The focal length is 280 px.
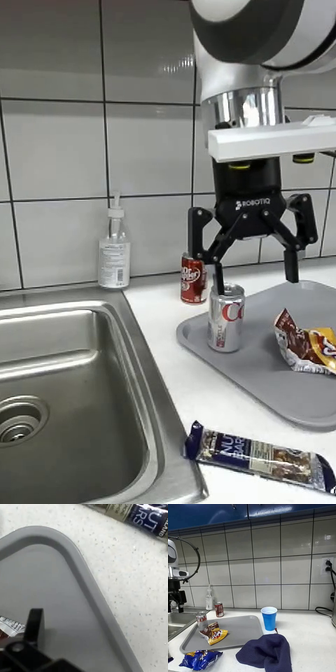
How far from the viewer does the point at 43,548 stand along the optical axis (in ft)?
1.077

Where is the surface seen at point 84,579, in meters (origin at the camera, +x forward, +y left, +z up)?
(0.317, 0.000, 0.009)

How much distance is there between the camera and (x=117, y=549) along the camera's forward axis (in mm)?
328

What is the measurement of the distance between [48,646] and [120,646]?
0.088 meters

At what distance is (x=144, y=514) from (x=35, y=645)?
0.225 metres

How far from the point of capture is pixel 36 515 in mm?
325

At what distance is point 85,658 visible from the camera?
0.349 metres

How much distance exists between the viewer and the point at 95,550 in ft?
1.079

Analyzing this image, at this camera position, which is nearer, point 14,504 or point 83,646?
point 14,504

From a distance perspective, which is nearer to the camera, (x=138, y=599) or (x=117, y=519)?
(x=117, y=519)

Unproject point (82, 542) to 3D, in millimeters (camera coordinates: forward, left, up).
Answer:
(328, 2, 53)

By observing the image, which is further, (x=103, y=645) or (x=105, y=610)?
(x=103, y=645)

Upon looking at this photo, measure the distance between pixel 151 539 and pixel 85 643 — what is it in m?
0.145

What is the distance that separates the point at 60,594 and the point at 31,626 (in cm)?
20.2

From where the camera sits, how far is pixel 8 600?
0.340 meters

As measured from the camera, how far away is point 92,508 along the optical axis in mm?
317

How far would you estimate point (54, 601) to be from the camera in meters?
0.338

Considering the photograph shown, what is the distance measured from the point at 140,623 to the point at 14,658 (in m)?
0.255

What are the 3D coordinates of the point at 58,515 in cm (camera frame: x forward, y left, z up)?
(32.4, 2.9, 8.4)

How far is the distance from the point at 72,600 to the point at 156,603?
0.098 m

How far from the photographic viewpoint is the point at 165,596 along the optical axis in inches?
13.17
